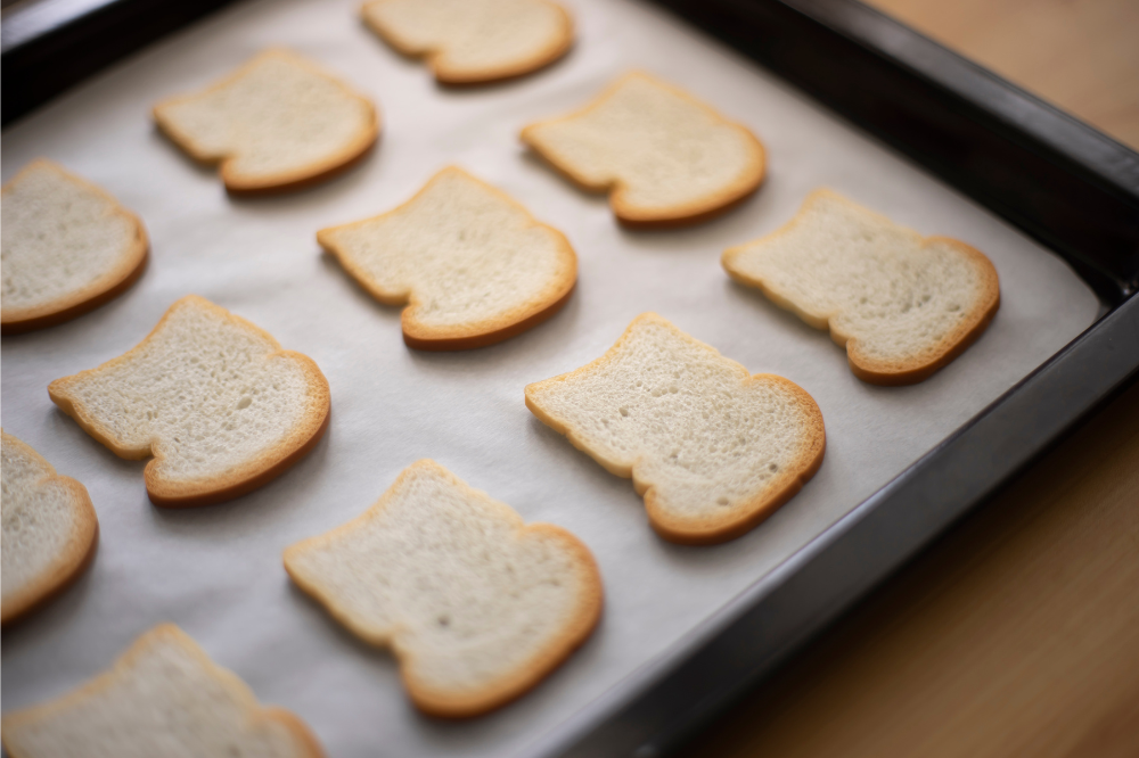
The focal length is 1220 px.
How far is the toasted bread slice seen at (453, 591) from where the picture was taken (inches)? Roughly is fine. 14 in
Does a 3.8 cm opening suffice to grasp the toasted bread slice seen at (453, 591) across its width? no
